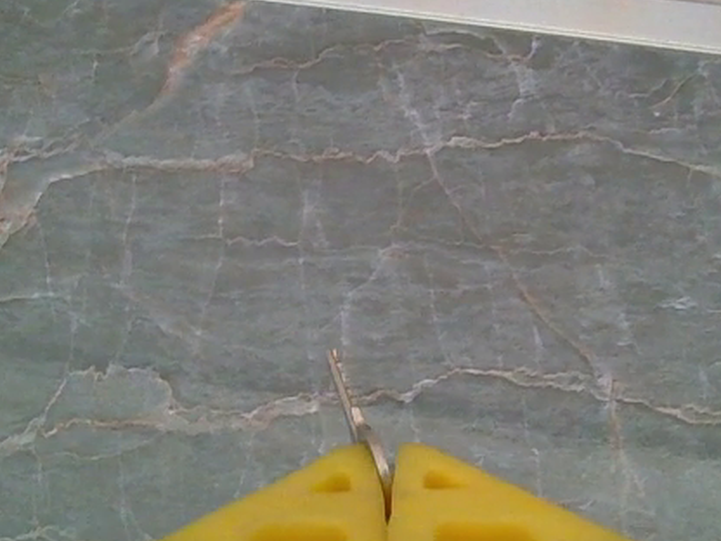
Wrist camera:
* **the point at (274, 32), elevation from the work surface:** 0.0cm
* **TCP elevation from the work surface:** 7.3cm
